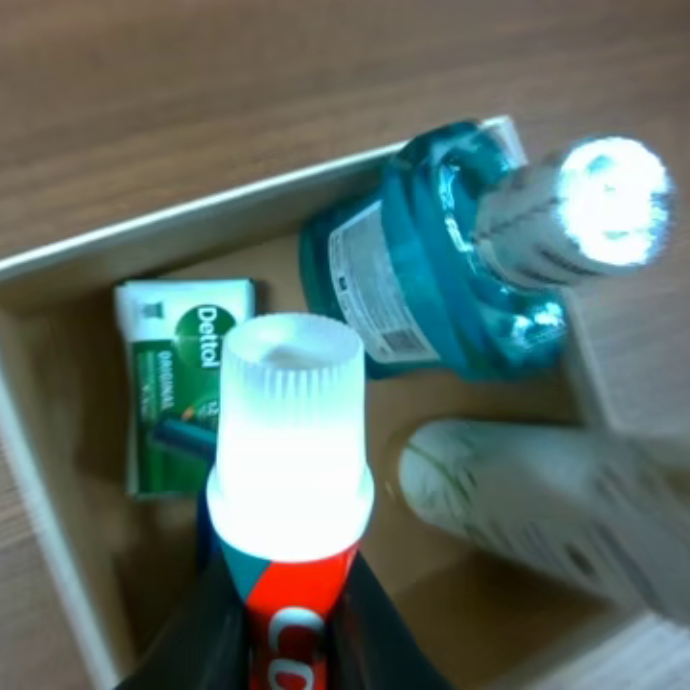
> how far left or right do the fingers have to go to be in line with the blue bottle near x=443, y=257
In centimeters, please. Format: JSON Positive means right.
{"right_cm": 4.4}
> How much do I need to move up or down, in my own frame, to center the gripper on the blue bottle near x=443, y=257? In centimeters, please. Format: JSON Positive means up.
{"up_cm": 1.6}
